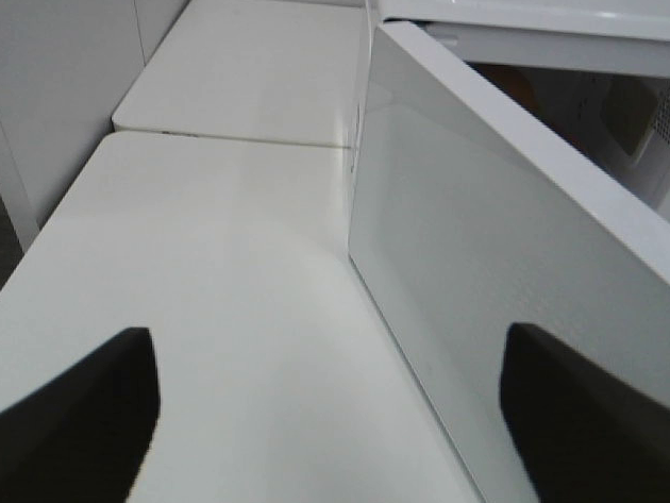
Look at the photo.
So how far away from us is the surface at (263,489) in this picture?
About 39.2 cm
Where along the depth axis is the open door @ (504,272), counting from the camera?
About 31.6 cm
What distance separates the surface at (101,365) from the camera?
About 9.8 cm
